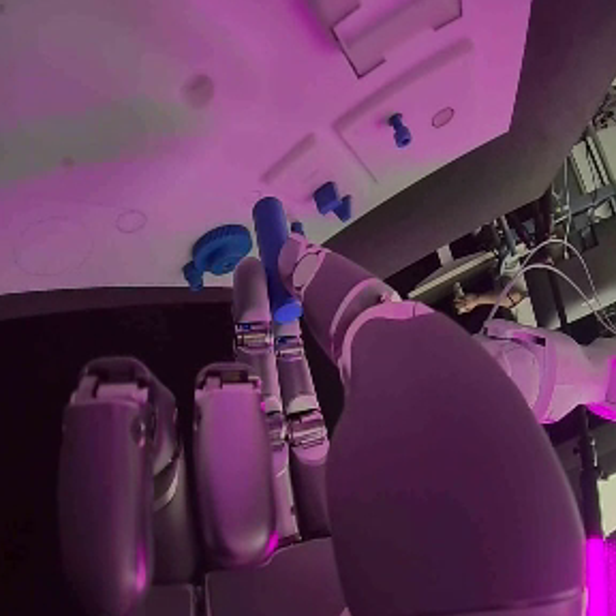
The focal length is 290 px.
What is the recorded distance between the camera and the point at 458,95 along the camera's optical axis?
201 millimetres

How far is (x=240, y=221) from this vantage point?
0.28m

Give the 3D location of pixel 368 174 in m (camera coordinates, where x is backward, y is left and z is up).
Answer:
(-0.281, -0.059, 0.110)

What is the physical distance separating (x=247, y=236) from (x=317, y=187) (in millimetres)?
80

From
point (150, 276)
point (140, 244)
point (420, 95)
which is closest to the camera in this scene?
point (420, 95)

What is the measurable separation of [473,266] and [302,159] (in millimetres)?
1680

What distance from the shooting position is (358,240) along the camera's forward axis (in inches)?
17.81

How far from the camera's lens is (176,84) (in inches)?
5.25

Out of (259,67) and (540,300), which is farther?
(540,300)

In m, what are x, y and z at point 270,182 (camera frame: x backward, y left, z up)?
(-0.241, 0.033, 0.085)

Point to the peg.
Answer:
(274, 249)

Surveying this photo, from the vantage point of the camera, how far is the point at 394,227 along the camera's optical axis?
1.521ft

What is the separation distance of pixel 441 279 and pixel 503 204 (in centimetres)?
135.3

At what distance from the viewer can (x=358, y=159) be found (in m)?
0.25

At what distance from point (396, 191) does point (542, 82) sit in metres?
0.20

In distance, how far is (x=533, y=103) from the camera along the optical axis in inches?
9.16

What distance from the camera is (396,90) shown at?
7.21 inches

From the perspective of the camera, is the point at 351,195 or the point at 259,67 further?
the point at 351,195
